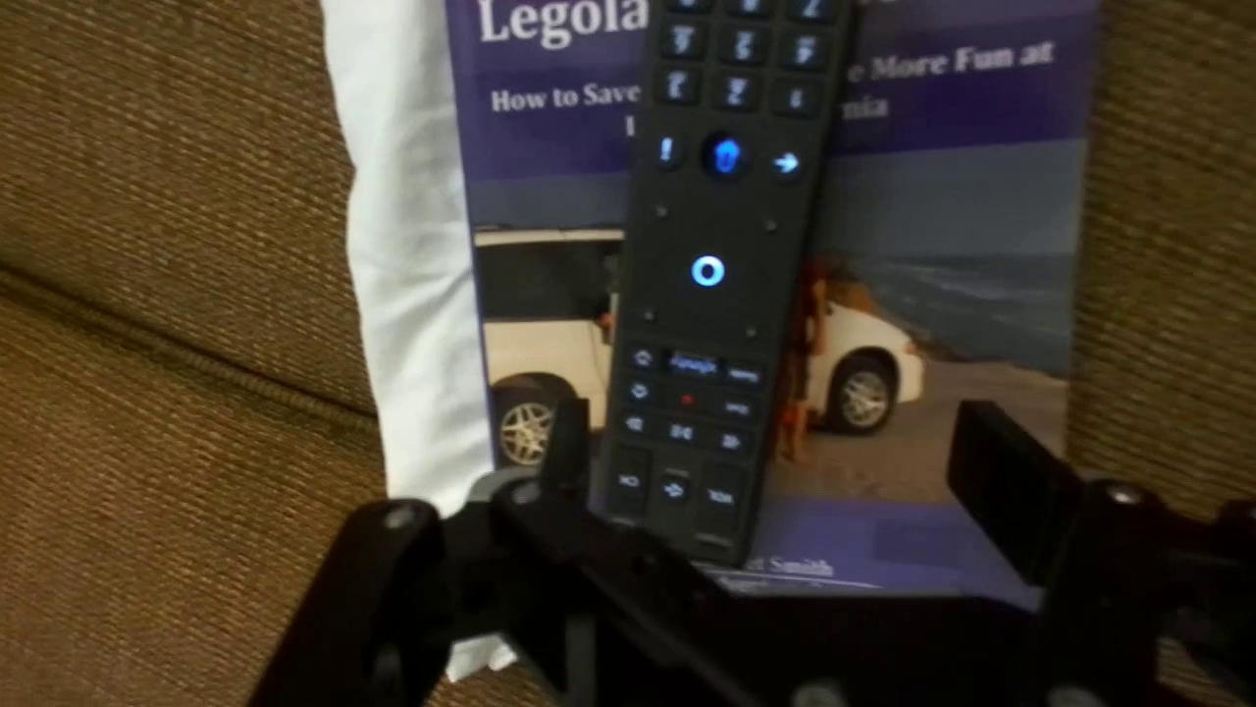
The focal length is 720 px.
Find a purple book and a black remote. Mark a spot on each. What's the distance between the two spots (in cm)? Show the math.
Purple book: at (922, 545), depth ≈ 19.7 cm
Black remote: at (721, 227), depth ≈ 17.6 cm
Difference in the image plane ≈ 10.1 cm
Depth difference = 19.7 − 17.6 = 2.1 cm
Straight-line distance = √(difference in the image plane² + depth difference²) = √(10.1² + 2.1²) = 10.3 cm
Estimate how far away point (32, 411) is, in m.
0.28
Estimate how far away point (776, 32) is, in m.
0.17
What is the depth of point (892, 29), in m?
0.17
